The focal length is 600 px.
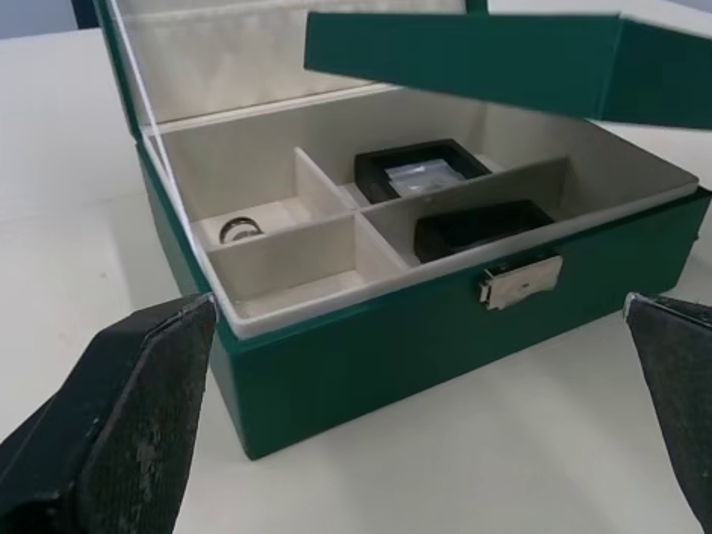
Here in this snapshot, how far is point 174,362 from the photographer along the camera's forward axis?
0.082 metres

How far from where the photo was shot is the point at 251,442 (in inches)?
8.40

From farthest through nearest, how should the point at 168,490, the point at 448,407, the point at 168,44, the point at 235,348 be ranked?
the point at 168,44 → the point at 448,407 → the point at 235,348 → the point at 168,490

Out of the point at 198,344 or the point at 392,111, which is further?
the point at 392,111

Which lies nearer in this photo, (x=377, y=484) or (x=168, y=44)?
(x=377, y=484)

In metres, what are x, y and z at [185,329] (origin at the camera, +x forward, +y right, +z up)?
(0.087, -0.025, -0.009)

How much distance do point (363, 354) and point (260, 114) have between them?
0.539 ft

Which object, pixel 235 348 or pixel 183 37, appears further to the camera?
pixel 183 37

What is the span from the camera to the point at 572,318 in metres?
0.264

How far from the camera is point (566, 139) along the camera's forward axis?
329 mm

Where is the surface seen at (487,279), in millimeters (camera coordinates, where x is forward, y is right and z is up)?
(217, 48, -4)

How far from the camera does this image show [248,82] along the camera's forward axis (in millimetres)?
335

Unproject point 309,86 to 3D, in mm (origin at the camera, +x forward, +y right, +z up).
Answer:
(351, -28, 106)

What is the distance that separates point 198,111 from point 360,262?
128 millimetres

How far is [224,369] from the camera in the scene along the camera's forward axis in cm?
20.4

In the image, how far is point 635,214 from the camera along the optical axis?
245 millimetres

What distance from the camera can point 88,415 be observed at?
0.064m

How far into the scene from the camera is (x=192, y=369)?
3.57 inches

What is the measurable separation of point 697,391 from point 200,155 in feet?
0.913

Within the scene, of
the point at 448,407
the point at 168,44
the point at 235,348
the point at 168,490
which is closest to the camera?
the point at 168,490

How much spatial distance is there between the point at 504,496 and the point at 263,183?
210 millimetres

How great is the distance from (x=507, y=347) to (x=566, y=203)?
125mm

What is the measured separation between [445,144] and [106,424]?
1.100 feet
